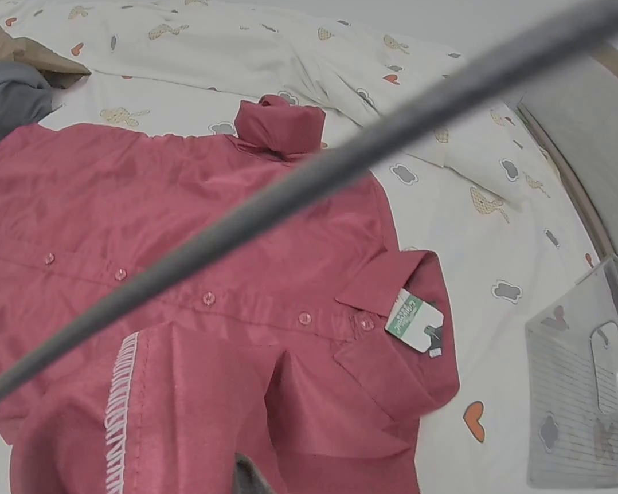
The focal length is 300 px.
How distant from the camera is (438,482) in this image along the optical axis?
8.55 inches

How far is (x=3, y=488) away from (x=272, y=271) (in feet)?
1.07

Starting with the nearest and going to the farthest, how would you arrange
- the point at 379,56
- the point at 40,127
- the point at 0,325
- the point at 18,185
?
1. the point at 0,325
2. the point at 18,185
3. the point at 40,127
4. the point at 379,56

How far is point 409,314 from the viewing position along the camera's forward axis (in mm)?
292

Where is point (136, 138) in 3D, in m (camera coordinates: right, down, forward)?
(-0.228, -0.162, 0.364)

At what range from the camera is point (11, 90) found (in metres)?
0.31

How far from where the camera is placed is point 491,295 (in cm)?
37.3

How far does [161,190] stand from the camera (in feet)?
1.07

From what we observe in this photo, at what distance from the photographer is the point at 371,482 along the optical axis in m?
0.18

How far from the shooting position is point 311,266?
0.31m

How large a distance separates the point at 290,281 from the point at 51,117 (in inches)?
20.05

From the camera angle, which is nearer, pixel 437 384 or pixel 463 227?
pixel 437 384

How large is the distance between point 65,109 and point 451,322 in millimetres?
664

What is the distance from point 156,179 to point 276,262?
183 millimetres

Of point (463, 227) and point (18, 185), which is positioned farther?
point (463, 227)

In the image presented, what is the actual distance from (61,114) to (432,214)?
62.5 cm

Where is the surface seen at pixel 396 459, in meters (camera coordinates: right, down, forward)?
(0.079, 0.160, 0.200)

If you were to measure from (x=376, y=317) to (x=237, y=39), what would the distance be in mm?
545

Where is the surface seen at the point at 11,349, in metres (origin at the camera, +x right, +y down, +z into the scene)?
(-0.264, 0.082, 0.167)

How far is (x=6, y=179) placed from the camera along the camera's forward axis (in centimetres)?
27.1

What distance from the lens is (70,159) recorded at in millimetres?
321

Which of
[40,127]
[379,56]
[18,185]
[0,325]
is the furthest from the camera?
[379,56]

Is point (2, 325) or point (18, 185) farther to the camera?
point (18, 185)
